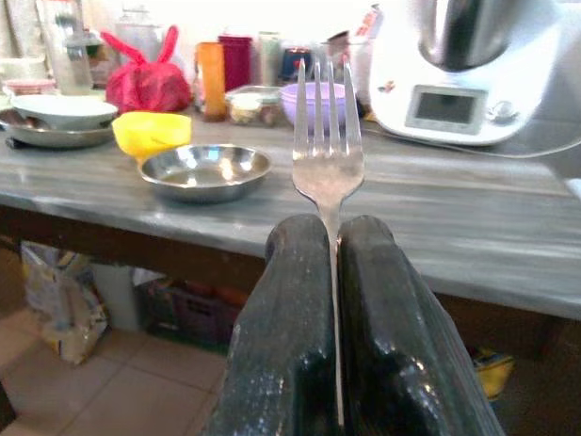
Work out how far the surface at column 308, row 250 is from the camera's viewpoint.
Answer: 7.7 cm
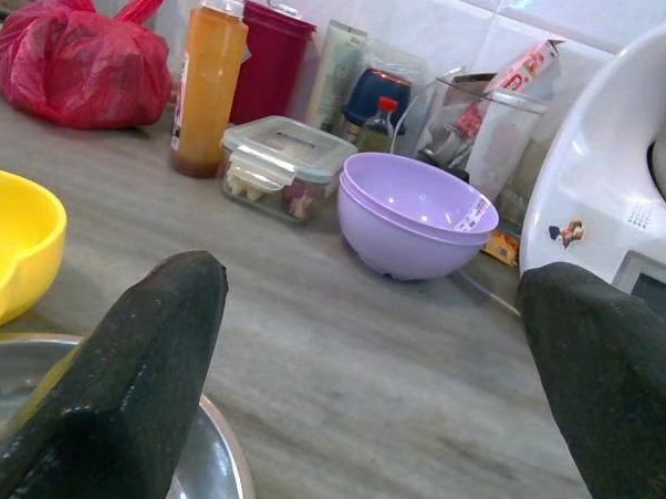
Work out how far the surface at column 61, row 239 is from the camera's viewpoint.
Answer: 20.5 cm
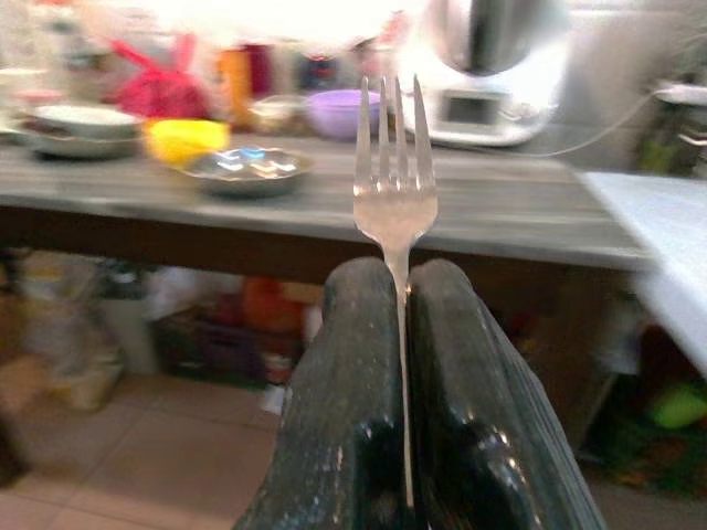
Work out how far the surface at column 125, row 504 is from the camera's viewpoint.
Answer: 92.2 cm
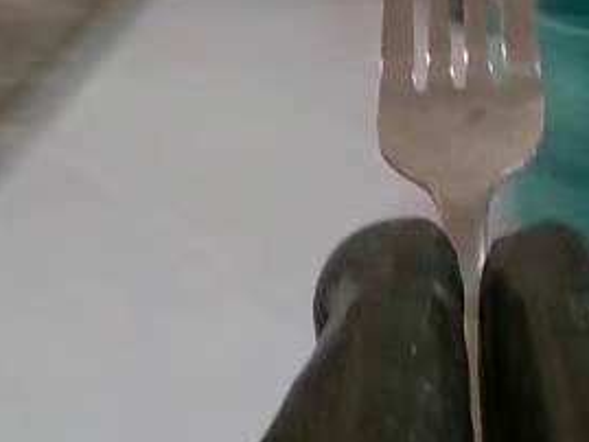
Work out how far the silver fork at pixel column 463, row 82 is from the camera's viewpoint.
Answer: 13.0 cm
